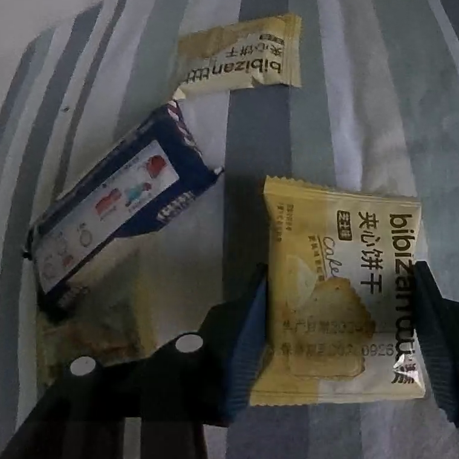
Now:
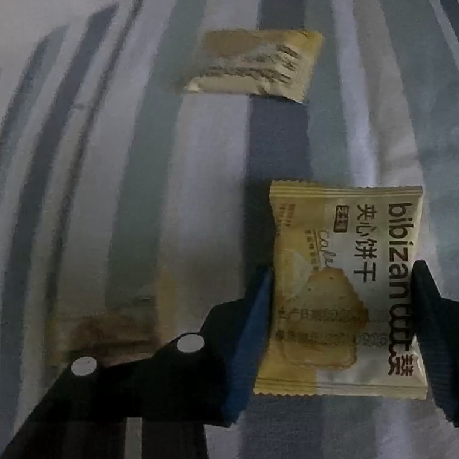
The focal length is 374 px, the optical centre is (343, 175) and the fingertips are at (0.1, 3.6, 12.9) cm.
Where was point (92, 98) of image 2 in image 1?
[77, 100]
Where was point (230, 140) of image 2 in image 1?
[211, 138]
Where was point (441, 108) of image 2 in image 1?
[432, 98]
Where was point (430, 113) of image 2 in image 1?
[421, 104]
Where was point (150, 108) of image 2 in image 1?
[133, 108]
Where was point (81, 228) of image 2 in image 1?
[70, 233]
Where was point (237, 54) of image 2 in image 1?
[219, 50]
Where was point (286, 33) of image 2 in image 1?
[268, 21]
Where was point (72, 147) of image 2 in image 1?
[59, 150]
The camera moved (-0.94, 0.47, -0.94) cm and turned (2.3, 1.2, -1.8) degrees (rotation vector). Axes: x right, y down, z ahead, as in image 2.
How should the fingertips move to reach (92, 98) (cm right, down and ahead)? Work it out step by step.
In image 1: (77, 100)
Lens distortion: too large to triangulate
Estimated depth ≈ 20.0 cm
Right of the camera ≈ -16.4 cm
Down from the camera ≈ -5.0 cm
From the fingertips = (right, down, depth) - fingertips = (-16.4, -5.0, 20.0) - (0.1, 3.6, 12.9) = (-16.5, -8.6, 7.1) cm
Would the fingertips close on that exact spot? no
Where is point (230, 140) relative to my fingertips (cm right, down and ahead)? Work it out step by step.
In image 1: (211, 138)
Lens distortion: too large to triangulate
Estimated depth ≈ 17.1 cm
Right of the camera ≈ -5.4 cm
Down from the camera ≈ -1.6 cm
From the fingertips = (right, down, depth) - fingertips = (-5.4, -1.6, 17.1) - (0.1, 3.6, 12.9) = (-5.5, -5.2, 4.2) cm
Would the fingertips close on that exact spot? no
